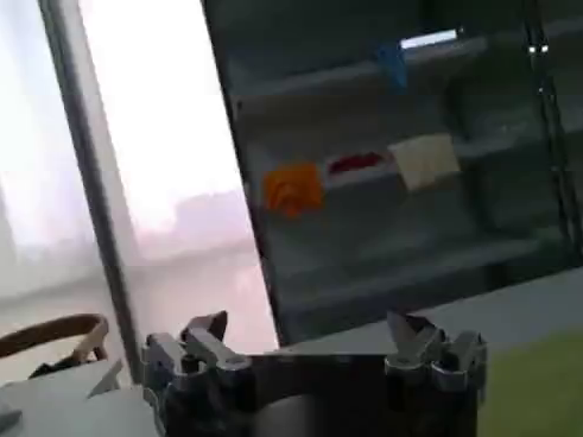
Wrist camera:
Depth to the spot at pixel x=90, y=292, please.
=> 177.7 centimetres.
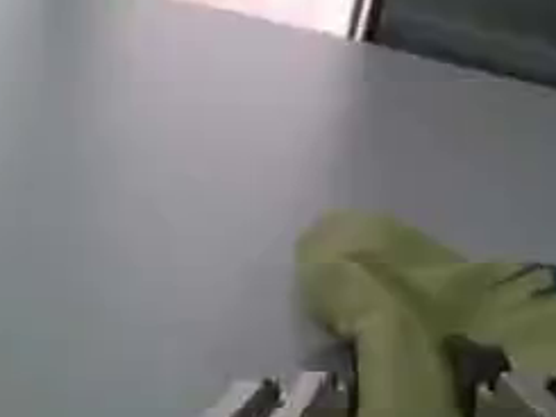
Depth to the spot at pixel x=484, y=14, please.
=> 123.3 centimetres.
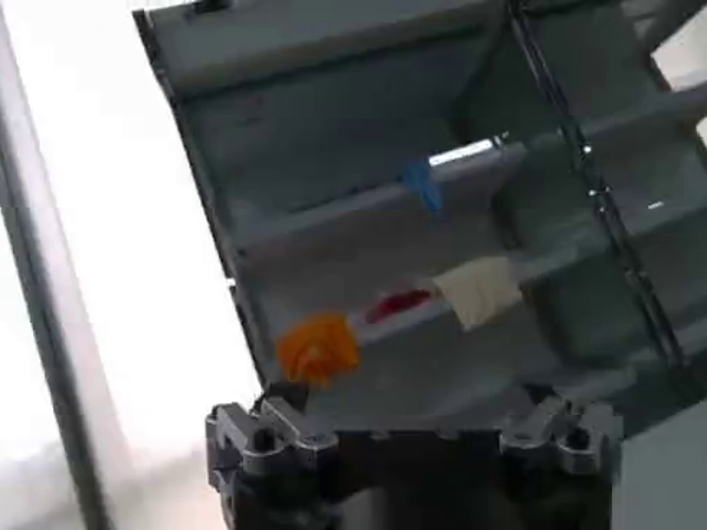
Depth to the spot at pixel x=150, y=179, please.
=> 179.3 centimetres.
